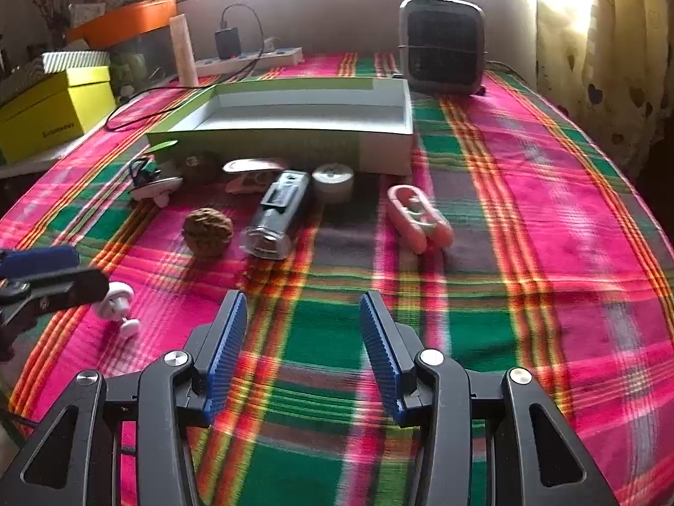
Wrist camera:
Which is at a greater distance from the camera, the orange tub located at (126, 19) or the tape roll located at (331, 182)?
The orange tub, it's more distant.

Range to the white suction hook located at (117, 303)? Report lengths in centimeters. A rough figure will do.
Looks like 14 centimeters.

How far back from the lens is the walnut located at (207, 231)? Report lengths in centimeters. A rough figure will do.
Looks like 17 centimeters.

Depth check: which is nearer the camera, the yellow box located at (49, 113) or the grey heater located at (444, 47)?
The nearer one is the grey heater.

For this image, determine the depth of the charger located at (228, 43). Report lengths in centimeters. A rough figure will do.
The charger located at (228, 43) sits about 57 centimeters away.

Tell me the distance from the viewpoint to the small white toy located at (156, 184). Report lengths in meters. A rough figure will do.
Close to 0.21 meters.

